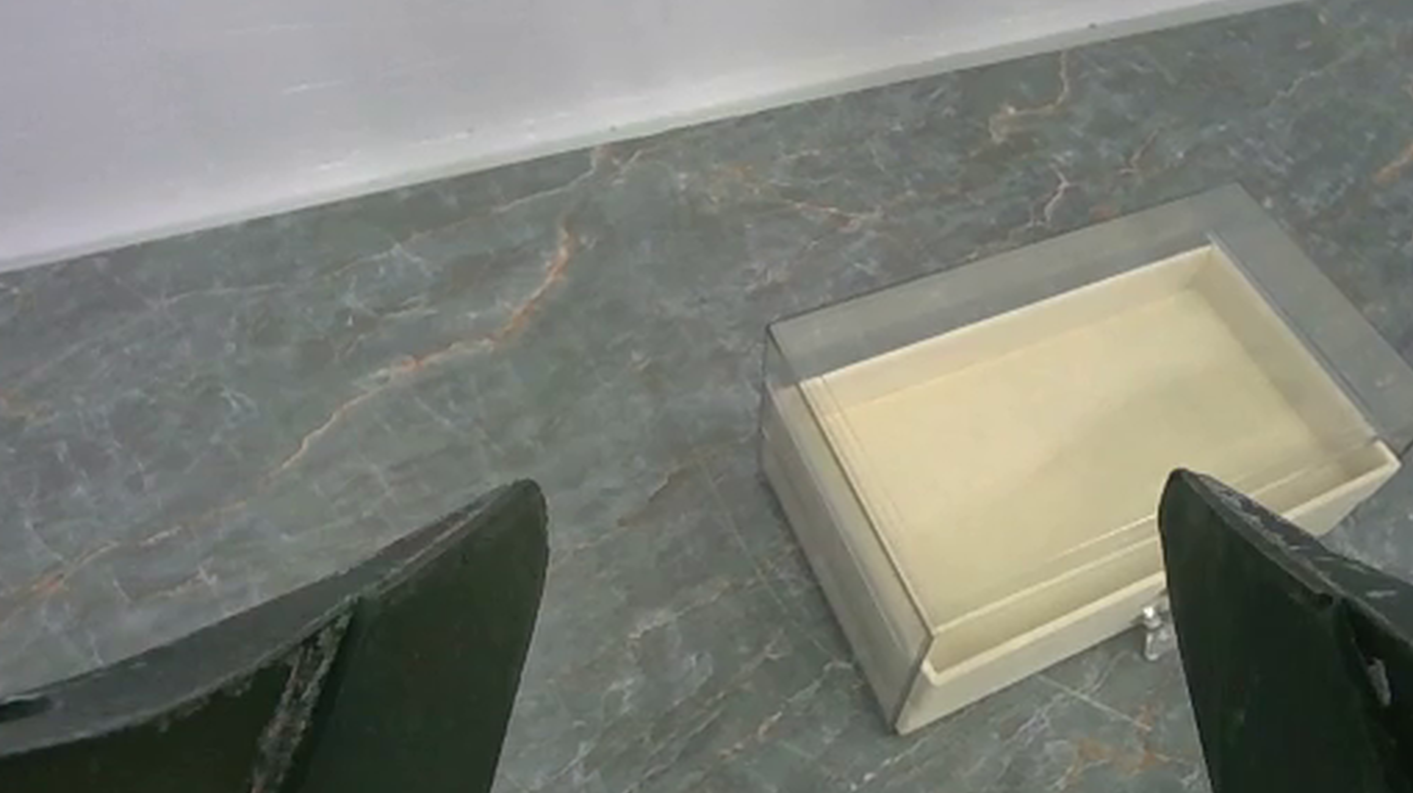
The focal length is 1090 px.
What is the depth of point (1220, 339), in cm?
51.2
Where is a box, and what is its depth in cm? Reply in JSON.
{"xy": [976, 428], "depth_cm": 46.7}
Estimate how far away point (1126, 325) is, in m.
0.509
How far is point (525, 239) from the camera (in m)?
0.558
